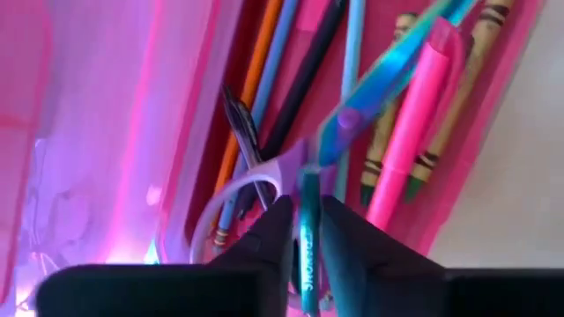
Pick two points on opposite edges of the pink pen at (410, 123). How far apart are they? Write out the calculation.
True size ~ 1.6 cm
Endpoints: (397, 119), (433, 131)
Apparent size = sqrt((433 - 397)**2 + (131 - 119)**2) = 38 px
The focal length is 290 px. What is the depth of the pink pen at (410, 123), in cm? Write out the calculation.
Distance = focal length * true size / apparent size = 290 * 1.6 / 38 = 12.2 cm
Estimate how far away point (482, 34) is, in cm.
11.1
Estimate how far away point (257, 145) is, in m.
0.17
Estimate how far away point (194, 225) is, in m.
0.19
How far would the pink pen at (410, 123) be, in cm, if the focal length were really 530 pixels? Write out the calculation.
Distance = focal length * true size / apparent size = 530 * 1.6 / 38 = 22.3 cm
